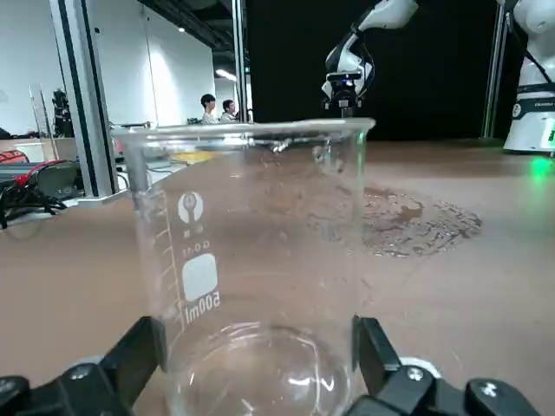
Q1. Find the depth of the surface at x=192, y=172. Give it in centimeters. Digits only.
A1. 13.5

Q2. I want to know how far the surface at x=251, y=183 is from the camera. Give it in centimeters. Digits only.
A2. 14.5

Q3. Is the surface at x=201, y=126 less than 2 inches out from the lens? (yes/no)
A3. no

